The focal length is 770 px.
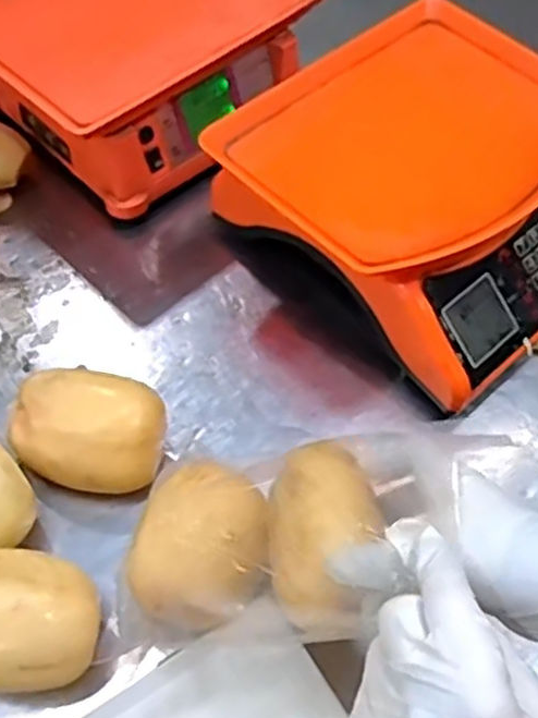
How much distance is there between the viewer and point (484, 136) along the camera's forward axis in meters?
0.625

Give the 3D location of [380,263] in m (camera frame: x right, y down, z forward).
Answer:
(0.080, -0.068, 0.553)

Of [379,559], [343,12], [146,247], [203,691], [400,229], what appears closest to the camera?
[379,559]

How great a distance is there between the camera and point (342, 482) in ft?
1.438

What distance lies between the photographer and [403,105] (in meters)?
0.646

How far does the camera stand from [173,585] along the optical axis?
0.463m

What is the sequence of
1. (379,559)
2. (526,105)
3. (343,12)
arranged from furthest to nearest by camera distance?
(343,12)
(526,105)
(379,559)

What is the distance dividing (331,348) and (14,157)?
334 mm

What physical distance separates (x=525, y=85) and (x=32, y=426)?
0.483 m

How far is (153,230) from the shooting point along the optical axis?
737mm

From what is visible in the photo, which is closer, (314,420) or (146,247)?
(314,420)

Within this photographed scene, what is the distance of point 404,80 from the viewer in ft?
2.168

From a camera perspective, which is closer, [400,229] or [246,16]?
[400,229]

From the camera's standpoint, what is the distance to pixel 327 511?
1.378 feet

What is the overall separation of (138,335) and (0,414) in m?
0.131

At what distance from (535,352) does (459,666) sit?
400 millimetres

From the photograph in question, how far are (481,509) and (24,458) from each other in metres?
0.349

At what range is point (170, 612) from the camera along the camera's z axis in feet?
1.545

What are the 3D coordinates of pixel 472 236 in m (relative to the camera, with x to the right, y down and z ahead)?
(0.152, -0.091, 0.580)

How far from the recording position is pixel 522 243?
63.3 centimetres

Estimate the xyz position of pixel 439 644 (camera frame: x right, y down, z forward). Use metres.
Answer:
(0.068, 0.113, 0.299)

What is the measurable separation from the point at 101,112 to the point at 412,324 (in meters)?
0.304

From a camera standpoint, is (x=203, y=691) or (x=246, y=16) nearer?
(x=203, y=691)
